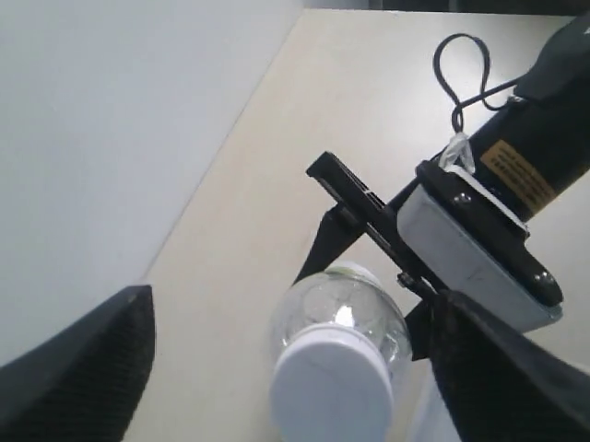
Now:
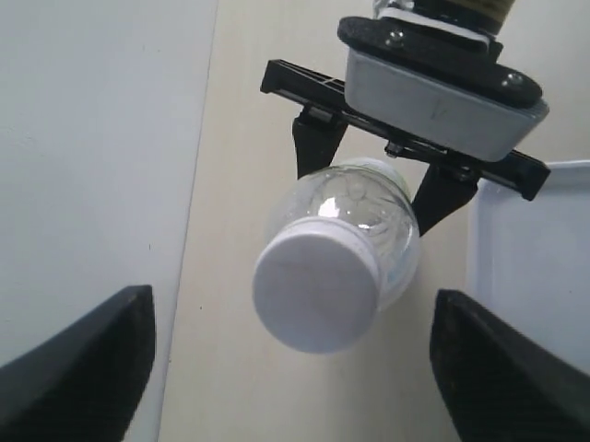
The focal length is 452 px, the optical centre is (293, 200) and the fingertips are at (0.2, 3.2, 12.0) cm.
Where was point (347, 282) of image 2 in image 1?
[366, 398]
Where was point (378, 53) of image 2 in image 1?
[445, 205]
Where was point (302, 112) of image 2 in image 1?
[334, 208]
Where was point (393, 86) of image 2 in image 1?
[447, 238]
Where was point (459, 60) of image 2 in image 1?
[509, 242]
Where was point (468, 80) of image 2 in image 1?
[512, 263]
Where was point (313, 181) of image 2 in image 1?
[333, 283]
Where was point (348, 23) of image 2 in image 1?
[428, 167]
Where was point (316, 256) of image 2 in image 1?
[344, 364]
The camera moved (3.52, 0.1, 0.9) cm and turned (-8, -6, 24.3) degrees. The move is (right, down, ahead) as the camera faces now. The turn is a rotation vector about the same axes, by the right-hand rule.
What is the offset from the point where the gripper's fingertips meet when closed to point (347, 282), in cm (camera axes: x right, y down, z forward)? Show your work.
Same point in image 1: (366, 398)
Lens distortion: small
With the camera's turn undone = (366, 398) rotated by (8, 6, -24.3) degrees = (472, 277)
Parallax in x = 472 - 347 = 125 px
Pixels from centre = 472 - 293 = 179 px
Depth = (focal length * move right - pixels from centre * move ahead) / parallax = (452 * 3.52 - 179 * 0.9) / 125 = (1591.04 - 161.1) / 125 = 1429.94 / 125 = 11.4 cm
Right of the camera = (x - centre x) * depth / focal length = (347 - 293) * 11.4 / 452 = 1.4 cm
Down from the camera = (y - centre y) * depth / focal length = (282 - 200) * 11.4 / 452 = 2.1 cm
Offset = (right, down, depth) - fingertips = (1.4, 2.1, 11.4) - (0.2, 3.2, 12.0) = (1.2, -1.1, -0.6) cm
Would the fingertips close on that exact spot? maybe
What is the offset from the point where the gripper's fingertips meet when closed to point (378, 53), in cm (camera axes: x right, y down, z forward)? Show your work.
Same point in image 1: (445, 205)
Lens distortion: small
With the camera's turn undone = (445, 205) rotated by (8, 6, -24.3) degrees = (476, 65)
Parallax in x = 476 - 378 = 98 px
Pixels from centre = 476 - 293 = 183 px
Depth = (focal length * move right - pixels from centre * move ahead) / parallax = (452 * 3.52 - 183 * 0.9) / 98 = (1591.04 - 164.7) / 98 = 1426.34 / 98 = 14.6 cm
Right of the camera = (x - centre x) * depth / focal length = (378 - 293) * 14.6 / 452 = 2.7 cm
Down from the camera = (y - centre y) * depth / focal length = (53 - 200) * 14.6 / 452 = -4.7 cm
Offset = (right, down, depth) - fingertips = (2.7, -4.7, 14.6) - (0.2, 3.2, 12.0) = (2.5, -7.9, 2.6) cm
Would the fingertips close on that exact spot? no
